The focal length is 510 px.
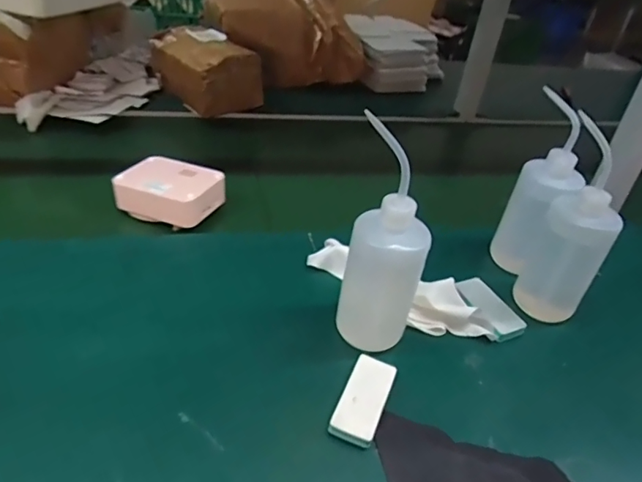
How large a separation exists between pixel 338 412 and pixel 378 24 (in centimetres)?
114.5

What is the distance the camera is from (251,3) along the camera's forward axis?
1.038m

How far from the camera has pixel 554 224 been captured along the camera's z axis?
57.5 centimetres

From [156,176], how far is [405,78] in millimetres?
695

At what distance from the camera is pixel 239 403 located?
48.0cm

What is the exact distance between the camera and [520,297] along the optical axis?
2.085ft

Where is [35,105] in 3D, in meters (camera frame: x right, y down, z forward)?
(-0.488, -0.232, 0.874)

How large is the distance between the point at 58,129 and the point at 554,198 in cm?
80.5

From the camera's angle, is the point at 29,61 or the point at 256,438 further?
the point at 29,61

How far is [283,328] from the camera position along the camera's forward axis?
0.566 m

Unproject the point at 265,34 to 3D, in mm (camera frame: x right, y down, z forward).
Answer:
(-115, -428, 1060)

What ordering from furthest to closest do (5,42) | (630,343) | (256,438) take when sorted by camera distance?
(5,42)
(630,343)
(256,438)

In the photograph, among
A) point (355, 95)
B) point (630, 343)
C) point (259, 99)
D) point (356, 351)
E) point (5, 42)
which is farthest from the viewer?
point (355, 95)

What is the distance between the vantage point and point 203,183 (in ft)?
2.283

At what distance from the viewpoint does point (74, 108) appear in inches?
35.51

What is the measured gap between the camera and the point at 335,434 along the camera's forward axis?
18.31 inches

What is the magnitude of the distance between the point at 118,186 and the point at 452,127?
724mm

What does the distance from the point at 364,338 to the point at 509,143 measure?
707mm

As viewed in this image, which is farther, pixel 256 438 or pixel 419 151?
pixel 419 151

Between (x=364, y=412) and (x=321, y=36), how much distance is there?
86.8 cm

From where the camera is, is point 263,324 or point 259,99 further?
point 259,99

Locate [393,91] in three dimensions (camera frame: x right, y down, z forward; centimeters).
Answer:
(16.8, -34.5, 118.5)

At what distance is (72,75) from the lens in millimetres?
997
